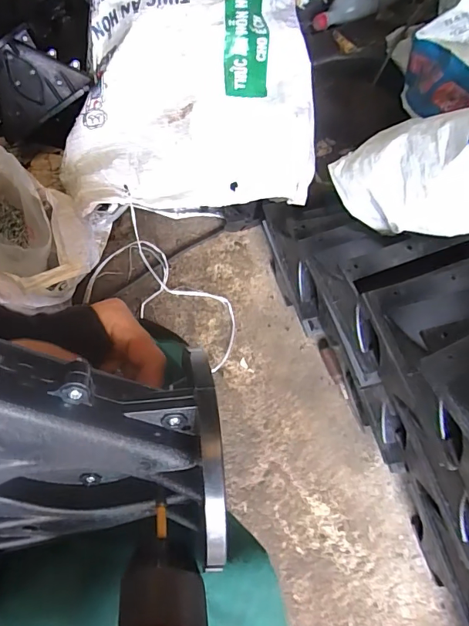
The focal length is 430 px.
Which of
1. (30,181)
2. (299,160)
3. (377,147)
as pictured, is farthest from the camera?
(299,160)

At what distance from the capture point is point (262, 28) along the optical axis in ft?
2.489

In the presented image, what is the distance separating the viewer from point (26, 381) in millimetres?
186

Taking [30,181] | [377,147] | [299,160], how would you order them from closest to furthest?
[30,181] < [377,147] < [299,160]

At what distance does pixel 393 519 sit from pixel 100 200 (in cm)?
71.8

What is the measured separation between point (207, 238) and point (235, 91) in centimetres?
27.4

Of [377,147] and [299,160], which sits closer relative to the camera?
[377,147]

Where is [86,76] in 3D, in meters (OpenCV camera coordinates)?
(-0.297, -0.467, 0.763)

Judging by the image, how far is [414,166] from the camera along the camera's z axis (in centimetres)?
66.6

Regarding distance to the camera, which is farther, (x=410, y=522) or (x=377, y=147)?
(x=410, y=522)

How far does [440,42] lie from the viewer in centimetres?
78.5

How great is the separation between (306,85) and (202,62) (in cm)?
18.9

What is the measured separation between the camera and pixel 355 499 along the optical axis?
0.799 m

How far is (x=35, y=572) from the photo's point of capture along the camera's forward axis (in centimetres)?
26.6

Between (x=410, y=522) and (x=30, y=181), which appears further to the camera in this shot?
(x=410, y=522)

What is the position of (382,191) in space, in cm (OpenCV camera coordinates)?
(19.8, -18.7, 70.0)

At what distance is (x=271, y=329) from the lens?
0.844 m

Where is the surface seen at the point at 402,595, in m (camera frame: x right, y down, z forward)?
(0.229, 0.424, 0.780)

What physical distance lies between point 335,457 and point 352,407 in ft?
0.292

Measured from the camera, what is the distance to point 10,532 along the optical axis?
0.853ft

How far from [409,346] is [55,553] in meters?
0.474

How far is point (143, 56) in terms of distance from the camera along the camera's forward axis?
72.1cm

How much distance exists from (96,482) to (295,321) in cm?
62.6
